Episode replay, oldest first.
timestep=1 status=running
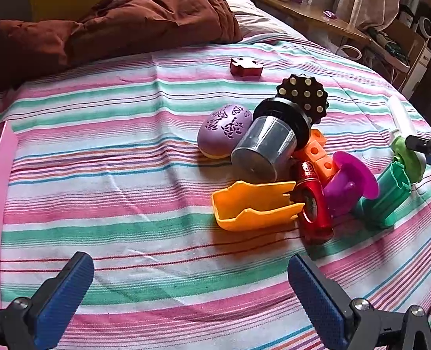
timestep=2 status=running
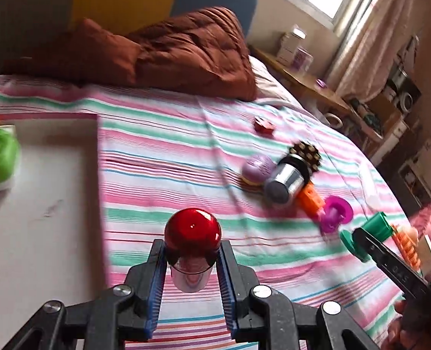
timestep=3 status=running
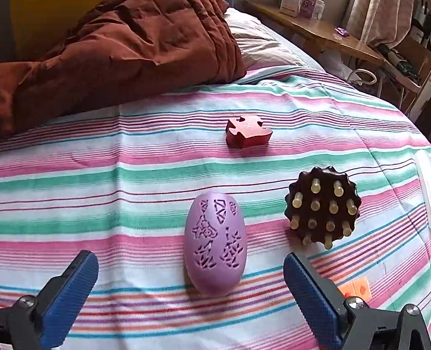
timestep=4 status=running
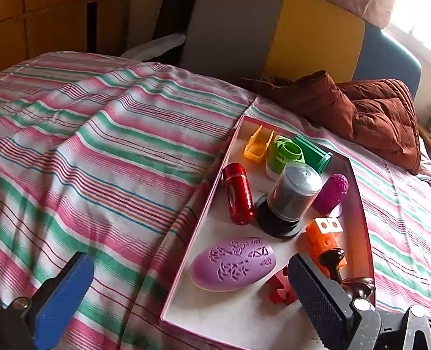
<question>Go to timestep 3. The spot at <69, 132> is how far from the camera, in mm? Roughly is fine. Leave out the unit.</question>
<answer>208</answer>
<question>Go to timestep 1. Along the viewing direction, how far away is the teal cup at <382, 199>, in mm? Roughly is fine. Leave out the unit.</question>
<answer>173</answer>
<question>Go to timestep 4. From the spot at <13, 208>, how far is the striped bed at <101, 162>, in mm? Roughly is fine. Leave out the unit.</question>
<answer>123</answer>
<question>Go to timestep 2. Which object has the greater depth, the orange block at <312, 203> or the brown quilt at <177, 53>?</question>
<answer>brown quilt</answer>
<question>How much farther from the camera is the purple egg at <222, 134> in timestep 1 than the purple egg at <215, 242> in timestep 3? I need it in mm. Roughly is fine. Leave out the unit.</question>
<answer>53</answer>
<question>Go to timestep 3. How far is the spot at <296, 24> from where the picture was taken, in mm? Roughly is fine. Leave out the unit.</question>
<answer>675</answer>
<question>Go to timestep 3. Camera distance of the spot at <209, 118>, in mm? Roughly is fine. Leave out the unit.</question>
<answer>255</answer>
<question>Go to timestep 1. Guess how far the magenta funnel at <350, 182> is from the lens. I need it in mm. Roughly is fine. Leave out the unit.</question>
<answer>173</answer>
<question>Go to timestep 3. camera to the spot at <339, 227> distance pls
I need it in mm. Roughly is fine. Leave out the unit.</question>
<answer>156</answer>
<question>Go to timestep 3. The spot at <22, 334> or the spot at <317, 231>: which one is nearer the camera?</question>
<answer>spot at <22, 334></answer>
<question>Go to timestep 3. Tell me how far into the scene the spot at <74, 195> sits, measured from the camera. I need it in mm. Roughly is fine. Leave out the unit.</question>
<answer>166</answer>
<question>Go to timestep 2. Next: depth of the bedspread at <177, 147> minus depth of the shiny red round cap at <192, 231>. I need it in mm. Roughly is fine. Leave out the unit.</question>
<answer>202</answer>
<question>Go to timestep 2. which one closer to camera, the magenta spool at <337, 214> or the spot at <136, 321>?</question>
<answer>spot at <136, 321></answer>
